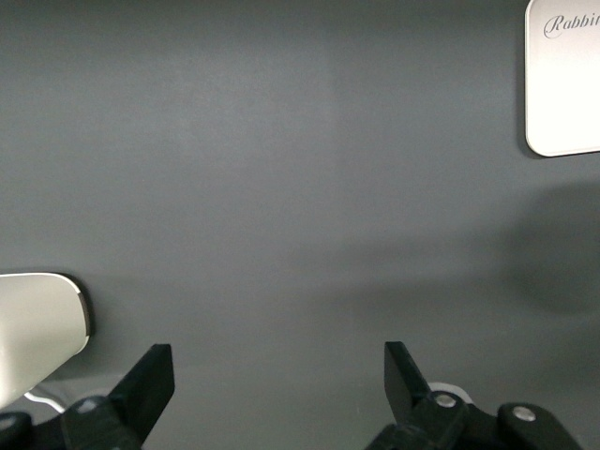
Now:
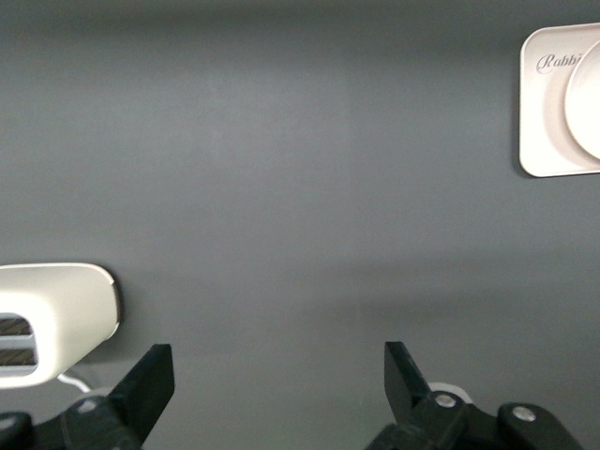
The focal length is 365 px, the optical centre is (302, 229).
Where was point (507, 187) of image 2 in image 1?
[512, 169]
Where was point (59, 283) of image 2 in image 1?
[11, 298]
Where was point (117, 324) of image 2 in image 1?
[87, 338]
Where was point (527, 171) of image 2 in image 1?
[535, 150]
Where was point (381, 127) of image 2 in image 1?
[369, 106]
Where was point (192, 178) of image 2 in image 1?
[160, 173]
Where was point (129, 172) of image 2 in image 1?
[90, 168]
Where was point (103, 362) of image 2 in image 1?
[75, 377]
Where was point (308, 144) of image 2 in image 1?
[288, 130]
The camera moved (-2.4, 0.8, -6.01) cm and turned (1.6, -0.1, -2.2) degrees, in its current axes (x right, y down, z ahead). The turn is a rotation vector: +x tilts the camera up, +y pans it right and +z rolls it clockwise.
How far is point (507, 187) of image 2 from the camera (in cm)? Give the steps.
Match in image 1: (512, 169)
Lens distortion: small
With the camera's turn undone = (512, 169) rotated by (-1.6, 0.1, 2.2) degrees = (514, 187)
Shift in x = 514 − 507 = 7 px, too small to triangulate
Depth ≈ 58.3 cm
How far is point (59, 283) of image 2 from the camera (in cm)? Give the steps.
Match in image 1: (11, 298)
Lens distortion: small
With the camera's turn undone = (11, 298) rotated by (-1.6, 0.1, 2.2) degrees = (8, 297)
Shift in x = 8 − 59 = -51 px
Pixels from centre = 8 − 302 = -294 px
Depth = (focal length × move right − pixels from centre × move ahead) ÷ shift = (365 × (-2.4) − (-294) × (-6.01)) ÷ (-51) = (-876 − 1766.94) ÷ (-51) = -2642.94 ÷ (-51) = 51.8 cm
